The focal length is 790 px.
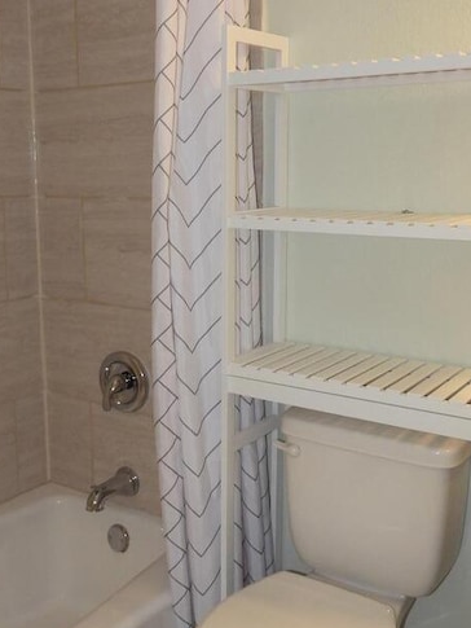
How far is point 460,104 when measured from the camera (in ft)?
5.61

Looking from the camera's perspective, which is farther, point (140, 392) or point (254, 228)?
point (140, 392)

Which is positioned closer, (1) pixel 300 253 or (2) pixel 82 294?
(1) pixel 300 253

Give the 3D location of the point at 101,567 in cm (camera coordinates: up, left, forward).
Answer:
(-75, 40, 235)

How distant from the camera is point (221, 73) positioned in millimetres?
1719

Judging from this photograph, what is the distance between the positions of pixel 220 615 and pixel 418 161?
3.46 ft

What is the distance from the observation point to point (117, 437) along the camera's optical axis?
2.35 metres

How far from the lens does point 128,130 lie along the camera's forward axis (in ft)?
7.09

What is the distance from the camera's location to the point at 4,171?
2273 mm

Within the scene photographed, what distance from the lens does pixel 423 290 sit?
1.83 meters

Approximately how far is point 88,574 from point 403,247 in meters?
1.35

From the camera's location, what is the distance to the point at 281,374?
5.70 feet

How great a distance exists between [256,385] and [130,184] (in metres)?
0.75

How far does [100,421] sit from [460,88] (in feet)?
4.47

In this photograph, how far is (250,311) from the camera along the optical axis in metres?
1.93

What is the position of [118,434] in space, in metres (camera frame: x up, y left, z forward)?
(-0.36, 0.35, 2.35)

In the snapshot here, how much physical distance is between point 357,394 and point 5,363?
45.9 inches

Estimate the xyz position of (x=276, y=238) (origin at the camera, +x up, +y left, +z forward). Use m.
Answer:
(0.19, -0.10, 1.97)

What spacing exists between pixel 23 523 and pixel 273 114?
4.55 ft

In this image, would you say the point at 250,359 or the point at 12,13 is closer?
the point at 250,359

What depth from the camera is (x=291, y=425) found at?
1.81 metres
